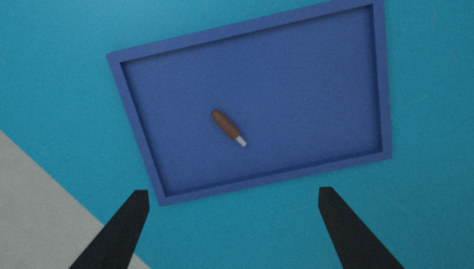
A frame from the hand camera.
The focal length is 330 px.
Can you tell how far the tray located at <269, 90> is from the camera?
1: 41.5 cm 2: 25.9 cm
2

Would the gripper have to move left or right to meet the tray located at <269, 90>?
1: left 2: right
2

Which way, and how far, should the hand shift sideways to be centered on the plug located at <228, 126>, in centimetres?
left 0.4 cm

